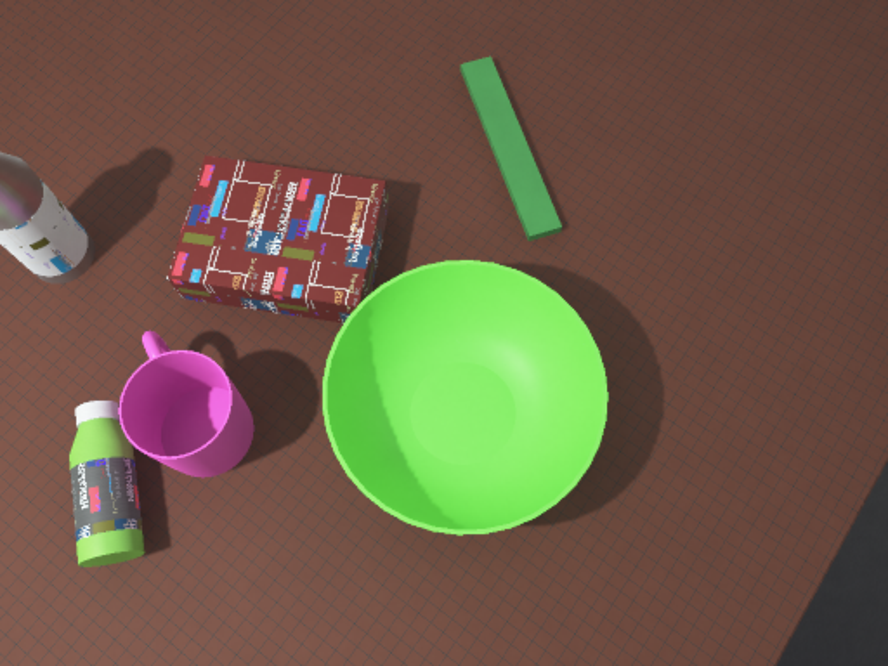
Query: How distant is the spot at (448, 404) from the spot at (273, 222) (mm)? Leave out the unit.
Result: 197
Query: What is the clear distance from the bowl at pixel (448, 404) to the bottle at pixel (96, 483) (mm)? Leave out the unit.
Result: 150
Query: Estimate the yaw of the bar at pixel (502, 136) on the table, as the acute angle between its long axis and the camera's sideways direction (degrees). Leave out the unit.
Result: 72
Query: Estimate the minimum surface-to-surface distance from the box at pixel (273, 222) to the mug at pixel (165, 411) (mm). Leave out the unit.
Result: 47
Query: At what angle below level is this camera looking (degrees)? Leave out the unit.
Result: 69
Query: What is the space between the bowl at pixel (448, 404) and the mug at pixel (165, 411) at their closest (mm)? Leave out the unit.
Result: 59
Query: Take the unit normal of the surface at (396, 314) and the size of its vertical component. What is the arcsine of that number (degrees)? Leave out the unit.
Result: 32
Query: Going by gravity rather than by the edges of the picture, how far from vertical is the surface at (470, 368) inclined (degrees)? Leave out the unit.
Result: 88
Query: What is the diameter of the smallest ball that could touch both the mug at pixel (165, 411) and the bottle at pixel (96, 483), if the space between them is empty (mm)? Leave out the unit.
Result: 15
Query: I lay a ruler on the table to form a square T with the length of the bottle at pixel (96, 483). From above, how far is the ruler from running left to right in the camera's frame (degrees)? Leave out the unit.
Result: 13
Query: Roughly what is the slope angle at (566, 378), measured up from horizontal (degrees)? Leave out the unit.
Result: 51
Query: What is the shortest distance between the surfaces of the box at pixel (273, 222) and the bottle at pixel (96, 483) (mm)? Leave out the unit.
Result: 98
